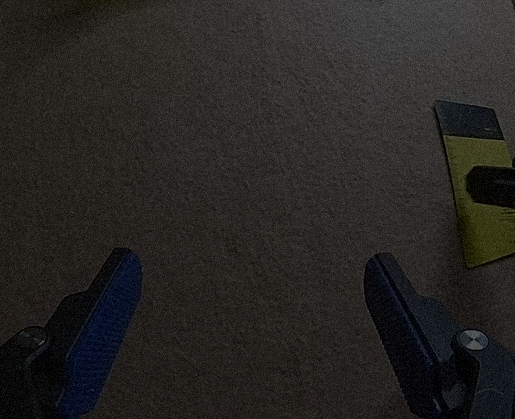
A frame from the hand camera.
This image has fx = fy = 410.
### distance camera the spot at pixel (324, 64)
244 mm.

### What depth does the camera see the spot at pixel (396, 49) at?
258 mm.

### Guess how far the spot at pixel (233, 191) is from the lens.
208 mm.

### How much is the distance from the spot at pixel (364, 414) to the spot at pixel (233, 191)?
132 mm.

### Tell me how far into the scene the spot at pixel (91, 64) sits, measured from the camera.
222 mm.

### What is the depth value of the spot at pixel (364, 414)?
179 mm.

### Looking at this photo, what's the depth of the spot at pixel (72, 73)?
218 mm.

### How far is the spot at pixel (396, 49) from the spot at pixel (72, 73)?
216 mm.

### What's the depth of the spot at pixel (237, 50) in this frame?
239 mm.

